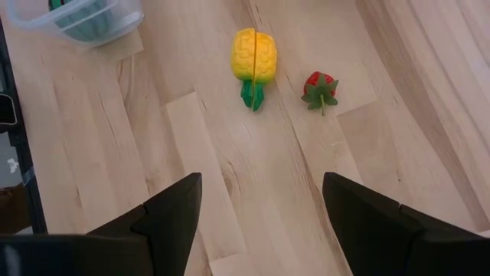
(1) My fingers vs the small strawberry at [320, 85]: how far apart, left to right (cm)? Reply in plain English.
Solution: 6.4 cm to the right or so.
(2) Would a 7 cm advance of the TCP along its approach vector fall short of the yellow fruit at [254, 52]? Write 1 for yes and 0 for no.
Solution: 1
(3) How far must I push the gripper forward so the fingertips line up with the small strawberry at [320, 85] (cm)? Reply in plain English.
Solution: About 14.9 cm along the axis.
